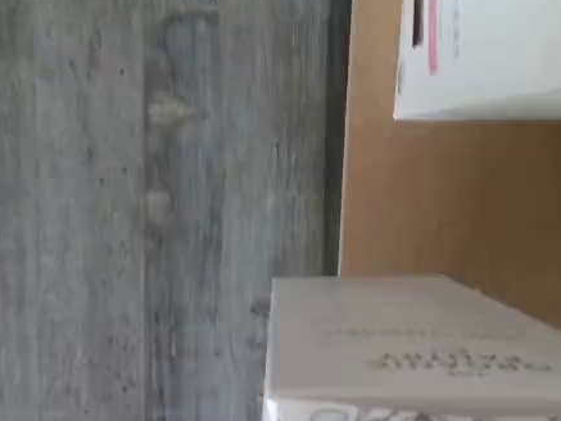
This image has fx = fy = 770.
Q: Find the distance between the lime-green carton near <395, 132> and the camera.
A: I don't see any lime-green carton in this image.
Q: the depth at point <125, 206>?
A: Depth: 39.8 centimetres.
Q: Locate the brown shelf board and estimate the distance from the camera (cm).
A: <497, 214>, 34.4 centimetres
